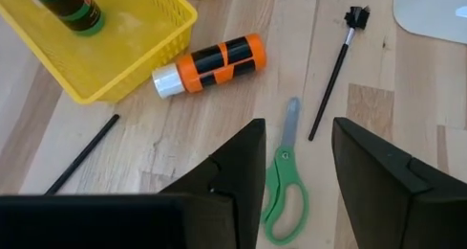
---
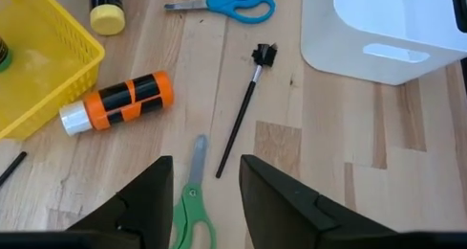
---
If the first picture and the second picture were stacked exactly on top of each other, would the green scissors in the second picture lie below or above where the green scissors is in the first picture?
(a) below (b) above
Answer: (a) below
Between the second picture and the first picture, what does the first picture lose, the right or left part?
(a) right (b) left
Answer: (a) right
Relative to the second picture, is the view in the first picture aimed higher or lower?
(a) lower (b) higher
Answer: (a) lower
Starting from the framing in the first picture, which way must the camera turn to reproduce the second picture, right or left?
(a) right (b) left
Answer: (a) right
